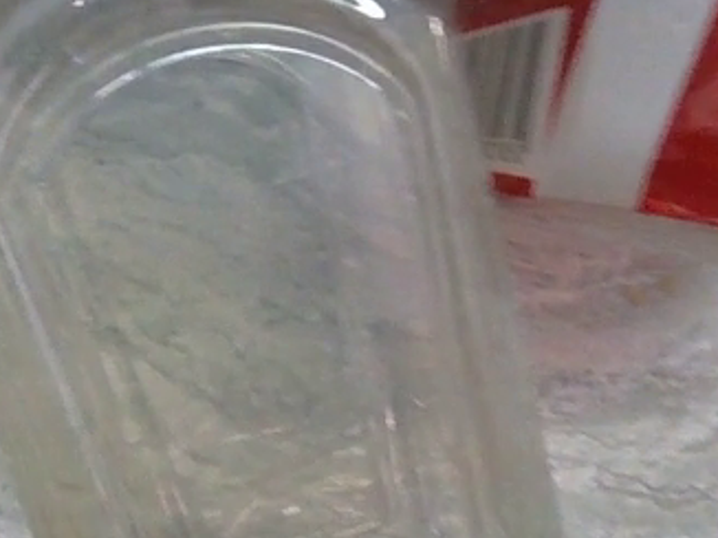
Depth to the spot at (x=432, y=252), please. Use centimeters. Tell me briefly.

Roughly 15cm.

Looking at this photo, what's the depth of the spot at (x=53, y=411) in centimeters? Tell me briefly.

Approximately 13cm.

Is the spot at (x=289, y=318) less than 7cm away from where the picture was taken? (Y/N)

N.

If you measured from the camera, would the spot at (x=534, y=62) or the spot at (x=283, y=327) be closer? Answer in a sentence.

It looks like the spot at (x=534, y=62) is nearer.

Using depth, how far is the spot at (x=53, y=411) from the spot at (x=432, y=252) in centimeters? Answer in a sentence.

It's about 7cm.

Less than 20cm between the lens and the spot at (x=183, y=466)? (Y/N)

Y.

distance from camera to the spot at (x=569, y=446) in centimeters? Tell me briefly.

Roughly 16cm.

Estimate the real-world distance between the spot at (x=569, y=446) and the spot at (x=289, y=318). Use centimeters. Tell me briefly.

Somewhere around 6cm.

